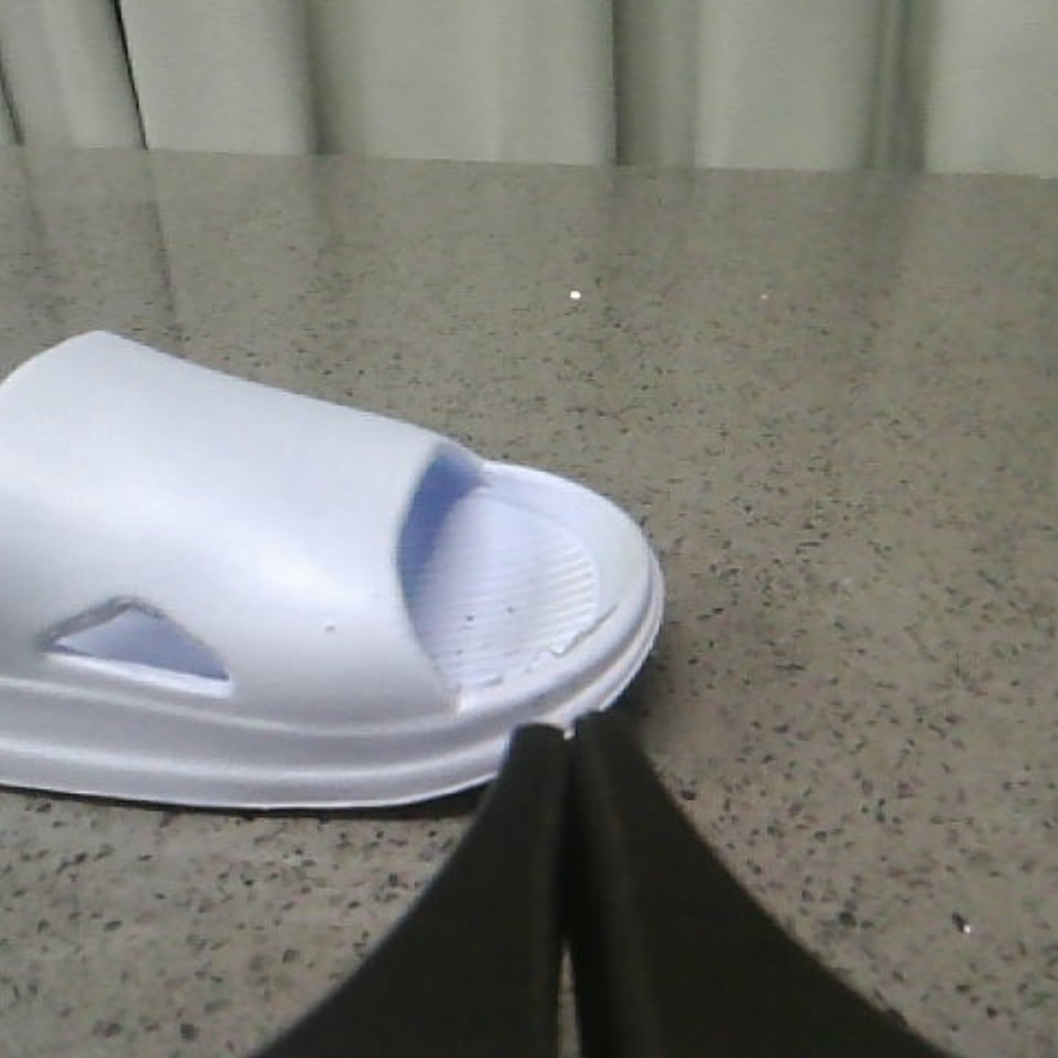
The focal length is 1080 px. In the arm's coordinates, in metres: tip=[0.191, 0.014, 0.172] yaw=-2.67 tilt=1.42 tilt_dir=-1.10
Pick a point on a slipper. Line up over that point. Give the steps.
Slipper: pixel (236, 574)
Going straight down, the gripper lands: below the image
Offset right in the image ~ -0.056 m
Offset up in the image ~ 0.064 m
Image right, in the arm's axes = (cos(yaw), sin(yaw)) = (cos(-2.67), sin(-2.67)) = (-0.891, -0.454)
Image up, in the arm's axes = (-sin(yaw), cos(yaw)) = (0.454, -0.891)
Move = offset right * image right + offset up * image up = -0.056 * (-0.891, -0.454) + 0.064 * (0.454, -0.891) = (0.079, -0.032) m
Target = tip + move = (0.191, 0.014) + (0.079, -0.032) = (0.270, -0.018) m
Length of the move = sqrt(0.079**2 + (-0.032)**2) = 0.085 m
Lined up before the move (within 0.02 m)? 0.085 >= 0.02, so no
